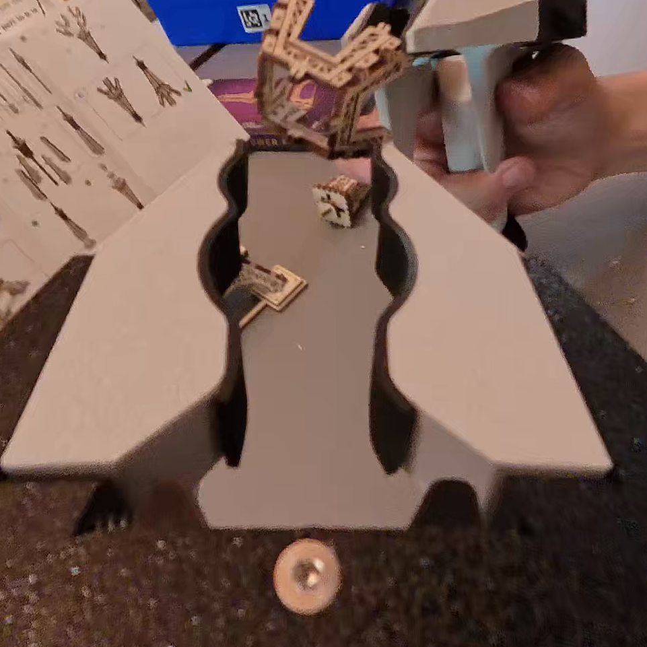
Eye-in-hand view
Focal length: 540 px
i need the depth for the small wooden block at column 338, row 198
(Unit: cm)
33.0 centimetres
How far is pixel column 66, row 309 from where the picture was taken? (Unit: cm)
8.4 centimetres
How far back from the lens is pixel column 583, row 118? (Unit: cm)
22.8 centimetres
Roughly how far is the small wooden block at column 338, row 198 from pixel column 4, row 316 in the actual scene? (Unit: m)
0.219 metres
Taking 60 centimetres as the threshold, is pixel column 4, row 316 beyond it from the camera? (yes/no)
no
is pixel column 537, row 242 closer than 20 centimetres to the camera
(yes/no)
no
